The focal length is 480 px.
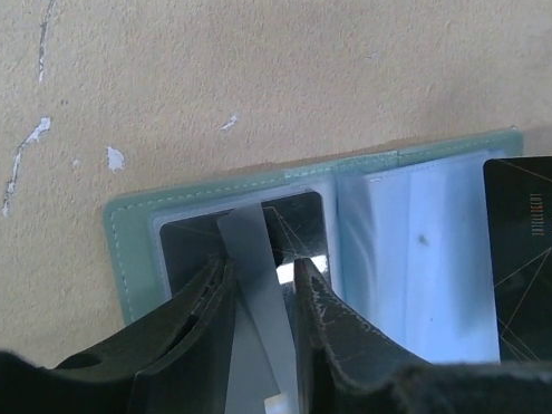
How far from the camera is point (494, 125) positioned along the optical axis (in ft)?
0.615

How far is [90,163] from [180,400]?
91 mm

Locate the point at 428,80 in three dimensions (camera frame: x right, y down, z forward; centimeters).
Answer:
(5.6, -4.6, 17.3)

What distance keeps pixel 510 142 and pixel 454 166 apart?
3.1cm

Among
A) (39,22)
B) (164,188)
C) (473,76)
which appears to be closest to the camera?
(39,22)

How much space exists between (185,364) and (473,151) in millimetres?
141

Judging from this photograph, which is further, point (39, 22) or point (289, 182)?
point (289, 182)

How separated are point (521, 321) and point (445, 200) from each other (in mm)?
51

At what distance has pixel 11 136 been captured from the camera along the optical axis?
134 mm

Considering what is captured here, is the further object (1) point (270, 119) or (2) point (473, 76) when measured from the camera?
(2) point (473, 76)

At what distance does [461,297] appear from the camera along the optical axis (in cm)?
18.9

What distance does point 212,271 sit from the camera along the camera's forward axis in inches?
5.00

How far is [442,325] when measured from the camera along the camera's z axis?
0.189 m

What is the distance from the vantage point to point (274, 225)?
15.8 cm

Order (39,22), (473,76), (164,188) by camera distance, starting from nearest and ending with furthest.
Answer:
1. (39,22)
2. (164,188)
3. (473,76)

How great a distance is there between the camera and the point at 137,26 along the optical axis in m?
0.138

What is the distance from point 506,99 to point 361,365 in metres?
0.155

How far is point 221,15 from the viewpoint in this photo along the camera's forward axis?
0.475 feet

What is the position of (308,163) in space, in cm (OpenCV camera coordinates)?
(1.1, -1.5, 16.5)

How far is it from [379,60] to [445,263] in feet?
0.263

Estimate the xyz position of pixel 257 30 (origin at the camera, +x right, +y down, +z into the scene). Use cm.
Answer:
(-0.6, -5.6, 14.9)

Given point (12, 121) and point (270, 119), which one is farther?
point (270, 119)

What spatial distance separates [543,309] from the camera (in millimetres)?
163
